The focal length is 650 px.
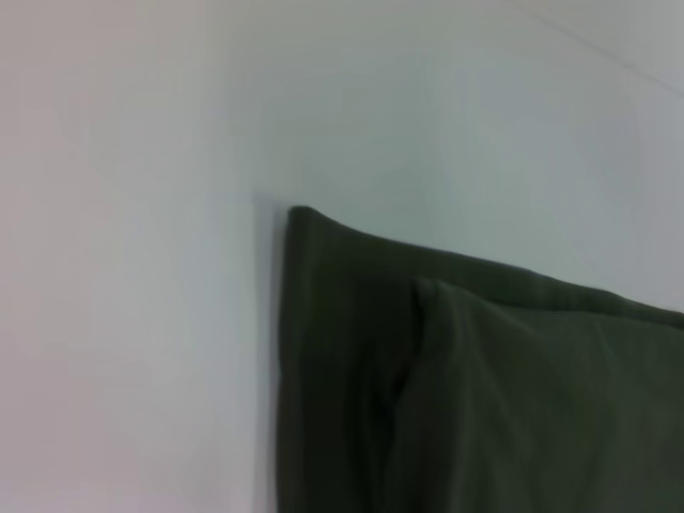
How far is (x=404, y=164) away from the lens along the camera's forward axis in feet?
0.97

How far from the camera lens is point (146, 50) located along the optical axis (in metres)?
0.24

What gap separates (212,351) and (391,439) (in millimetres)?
71

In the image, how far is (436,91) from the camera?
32.5 cm

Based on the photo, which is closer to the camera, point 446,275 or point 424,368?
point 424,368

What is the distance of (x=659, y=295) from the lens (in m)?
0.39

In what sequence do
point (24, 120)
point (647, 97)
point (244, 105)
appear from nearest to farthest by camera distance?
point (24, 120)
point (244, 105)
point (647, 97)

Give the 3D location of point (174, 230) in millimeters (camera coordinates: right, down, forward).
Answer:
(-55, -10, 223)

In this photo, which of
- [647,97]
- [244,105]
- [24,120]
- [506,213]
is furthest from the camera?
[647,97]

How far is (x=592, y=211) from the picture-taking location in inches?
14.63

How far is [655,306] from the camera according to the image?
37.9cm

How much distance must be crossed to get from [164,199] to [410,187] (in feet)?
0.39

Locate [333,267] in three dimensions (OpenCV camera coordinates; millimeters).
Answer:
(0, 3, 249)

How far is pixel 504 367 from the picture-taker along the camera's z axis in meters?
0.26

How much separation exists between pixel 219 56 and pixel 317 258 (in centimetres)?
8.8

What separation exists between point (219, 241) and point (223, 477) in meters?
0.08

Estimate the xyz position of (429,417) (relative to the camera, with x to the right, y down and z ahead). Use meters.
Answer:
(0.032, 0.053, 0.219)

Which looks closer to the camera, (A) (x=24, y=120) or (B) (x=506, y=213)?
(A) (x=24, y=120)

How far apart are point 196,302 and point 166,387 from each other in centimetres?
3.0

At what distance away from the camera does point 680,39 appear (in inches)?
20.16

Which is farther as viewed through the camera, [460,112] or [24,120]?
[460,112]

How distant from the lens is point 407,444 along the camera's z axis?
222 millimetres
